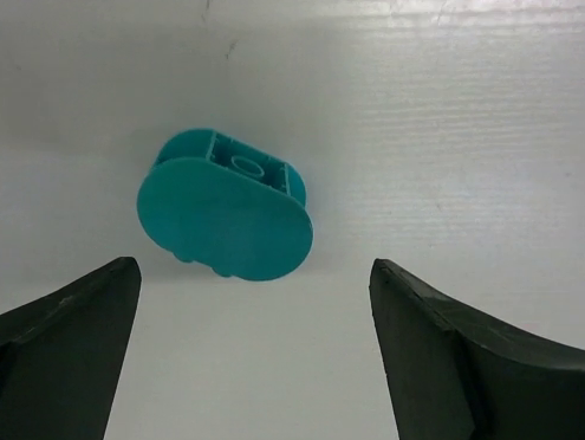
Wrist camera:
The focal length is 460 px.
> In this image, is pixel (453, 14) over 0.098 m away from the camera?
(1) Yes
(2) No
(1)
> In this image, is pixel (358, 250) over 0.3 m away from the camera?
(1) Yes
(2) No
(2)
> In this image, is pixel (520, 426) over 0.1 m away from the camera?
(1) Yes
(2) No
(2)
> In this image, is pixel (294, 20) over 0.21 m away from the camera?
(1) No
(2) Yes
(1)
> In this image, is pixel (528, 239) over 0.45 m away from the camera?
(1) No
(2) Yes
(1)
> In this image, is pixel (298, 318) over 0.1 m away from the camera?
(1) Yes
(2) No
(1)
